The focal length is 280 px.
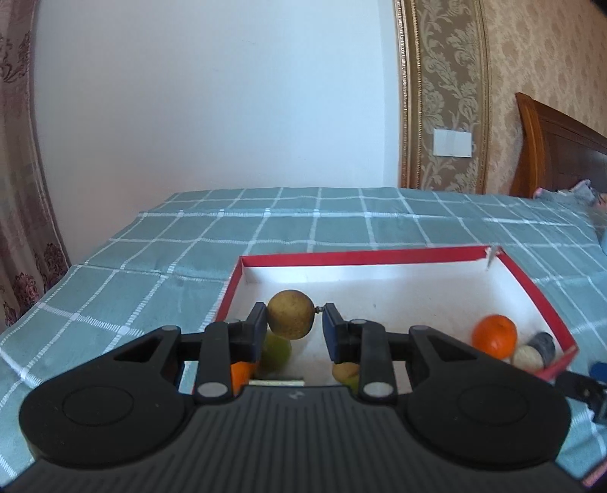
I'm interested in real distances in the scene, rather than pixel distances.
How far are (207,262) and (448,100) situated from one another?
0.864m

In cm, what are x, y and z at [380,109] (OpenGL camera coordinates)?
(27.0, 42.1, -81.2)

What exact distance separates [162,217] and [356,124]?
0.630 m

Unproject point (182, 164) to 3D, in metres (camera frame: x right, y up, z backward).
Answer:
(-0.345, 0.229, -0.790)

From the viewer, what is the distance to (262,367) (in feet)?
0.625

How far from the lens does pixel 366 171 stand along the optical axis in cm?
89.0

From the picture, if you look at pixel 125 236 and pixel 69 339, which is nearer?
pixel 69 339

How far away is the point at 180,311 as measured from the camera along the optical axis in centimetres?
27.8

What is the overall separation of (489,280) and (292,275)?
0.802 feet

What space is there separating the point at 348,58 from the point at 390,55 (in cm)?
13.3

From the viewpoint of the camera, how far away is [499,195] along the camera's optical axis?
0.591 m

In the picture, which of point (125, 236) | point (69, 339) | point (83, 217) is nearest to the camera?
point (69, 339)

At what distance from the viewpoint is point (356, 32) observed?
691 mm

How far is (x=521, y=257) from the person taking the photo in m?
0.333

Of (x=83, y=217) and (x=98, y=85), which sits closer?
(x=98, y=85)

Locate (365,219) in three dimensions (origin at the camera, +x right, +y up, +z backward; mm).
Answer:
(120, 36, -479)

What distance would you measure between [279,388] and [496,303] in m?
0.299

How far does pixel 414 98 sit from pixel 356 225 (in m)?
0.539

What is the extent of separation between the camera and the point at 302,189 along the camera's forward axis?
64.6cm

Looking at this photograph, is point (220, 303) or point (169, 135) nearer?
point (220, 303)

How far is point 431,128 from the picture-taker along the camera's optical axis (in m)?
0.771

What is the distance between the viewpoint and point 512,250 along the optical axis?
0.354 meters

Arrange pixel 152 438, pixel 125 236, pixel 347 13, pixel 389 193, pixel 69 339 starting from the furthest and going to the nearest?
1. pixel 347 13
2. pixel 389 193
3. pixel 125 236
4. pixel 69 339
5. pixel 152 438
